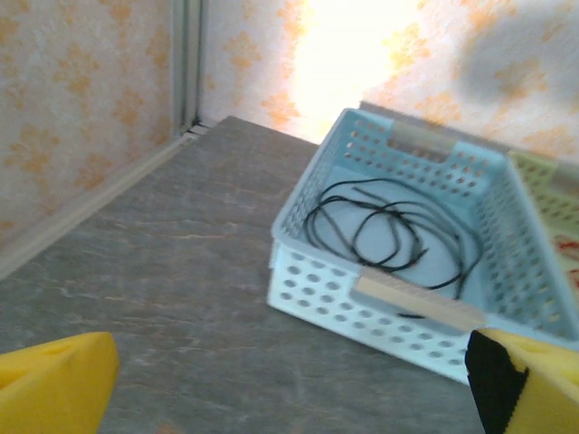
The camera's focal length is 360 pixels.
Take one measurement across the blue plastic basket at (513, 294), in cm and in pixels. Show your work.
Actual span ≈ 20.8 cm
Opposite edges: (292, 193), (572, 303)
Span in pixels = √((572 − 292)² + (303 − 193)²) = 301 px
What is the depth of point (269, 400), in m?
0.234
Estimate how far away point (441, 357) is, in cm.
25.7
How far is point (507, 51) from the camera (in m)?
0.411
